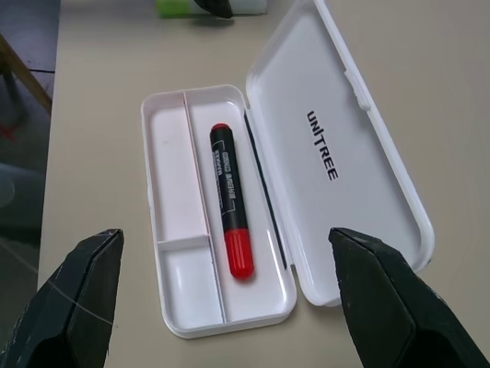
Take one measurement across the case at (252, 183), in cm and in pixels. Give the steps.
Physical span ≈ 15.7 cm
Edge pixels: (152, 230), (383, 124)
Span in the image = √((383 − 152)² + (230 − 124)²) = 254 px
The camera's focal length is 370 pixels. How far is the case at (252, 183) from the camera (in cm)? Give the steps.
Depth = focal length × physical span / span in the image = 370 × 15.7 / 254 = 22.9 cm
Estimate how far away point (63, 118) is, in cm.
31.0
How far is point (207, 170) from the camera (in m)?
0.281
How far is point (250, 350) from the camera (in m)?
0.229
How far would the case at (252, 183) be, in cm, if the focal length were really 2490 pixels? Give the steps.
Depth = focal length × physical span / span in the image = 2490 × 15.7 / 254 = 153.9 cm
